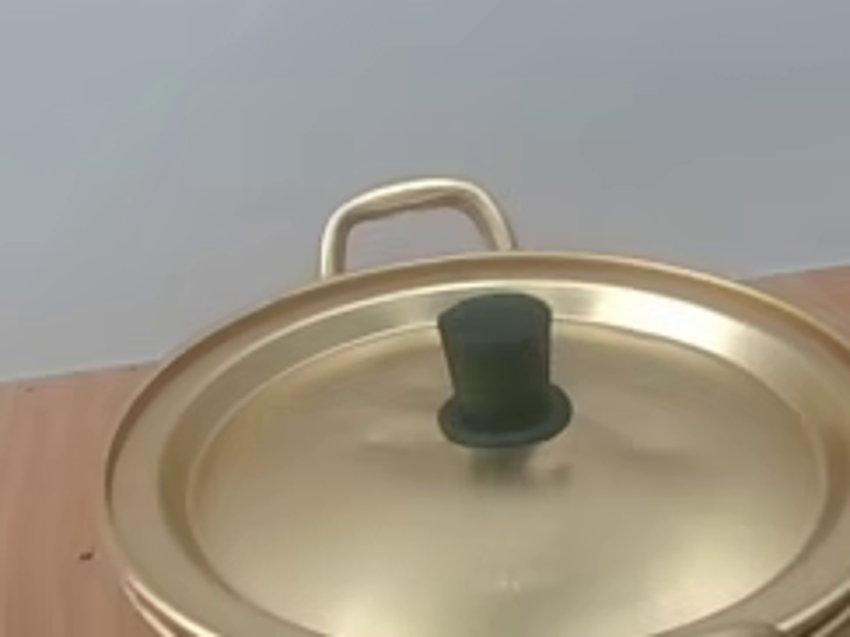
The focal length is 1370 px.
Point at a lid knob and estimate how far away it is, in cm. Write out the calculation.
Location: (505, 372)
Endpoints: (505, 295), (505, 446)
Size in the image = 446 - 295 = 151 px
Physical size: about 3.0 cm
Depth = focal length * physical size / size in the image = 1370 * 3.0 / 151 = 27.2 cm
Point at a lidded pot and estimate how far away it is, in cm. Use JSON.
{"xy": [480, 523], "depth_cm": 26.0}
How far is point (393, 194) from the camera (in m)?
0.362
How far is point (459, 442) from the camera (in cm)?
27.8
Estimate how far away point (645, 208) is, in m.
0.489
